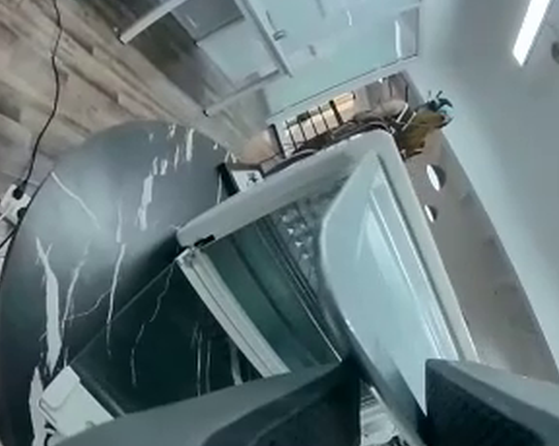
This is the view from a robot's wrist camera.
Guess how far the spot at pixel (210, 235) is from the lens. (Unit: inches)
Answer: roughly 12.7 inches
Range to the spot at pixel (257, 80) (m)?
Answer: roughly 2.272 metres
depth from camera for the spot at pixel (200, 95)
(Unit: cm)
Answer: roughly 241.1 centimetres
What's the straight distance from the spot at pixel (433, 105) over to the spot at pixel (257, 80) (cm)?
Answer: roughly 141.8 centimetres
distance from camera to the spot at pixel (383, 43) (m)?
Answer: roughly 3.111 metres
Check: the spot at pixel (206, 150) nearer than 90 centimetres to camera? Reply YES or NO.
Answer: YES
